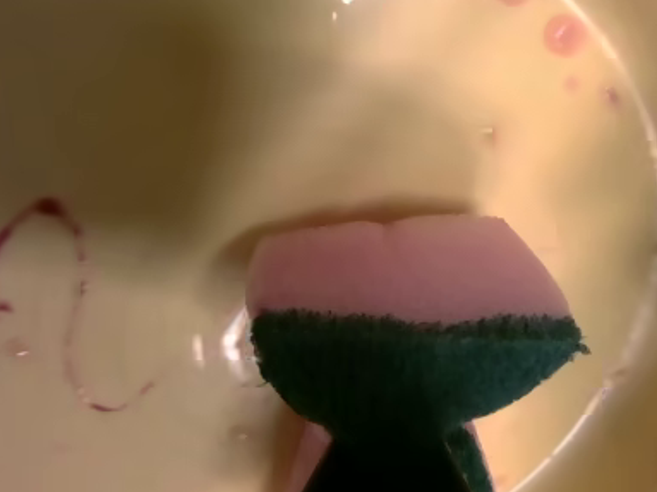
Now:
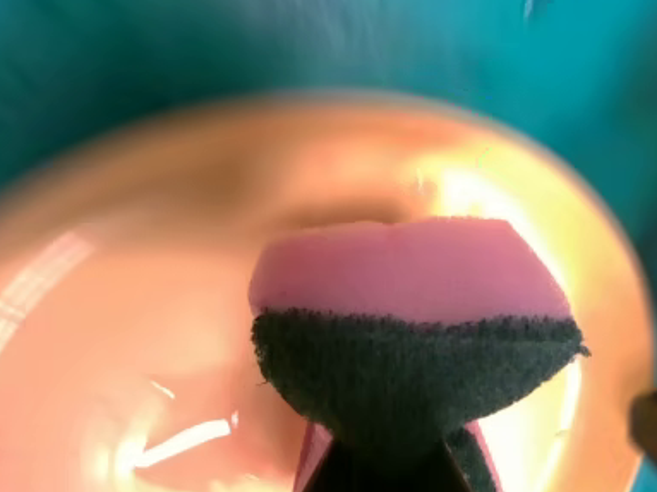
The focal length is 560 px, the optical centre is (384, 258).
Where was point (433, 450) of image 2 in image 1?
on the gripper
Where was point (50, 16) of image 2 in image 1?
out of view
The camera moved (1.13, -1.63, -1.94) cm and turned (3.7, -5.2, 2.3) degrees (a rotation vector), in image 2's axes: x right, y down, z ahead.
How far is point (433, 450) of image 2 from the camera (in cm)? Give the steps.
In image 1: it moves with the camera, so can't triangulate
Estimated depth ~ 7.9 cm
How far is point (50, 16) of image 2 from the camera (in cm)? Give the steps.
In image 1: out of view, so can't triangulate
Estimated depth ~ 10.3 cm
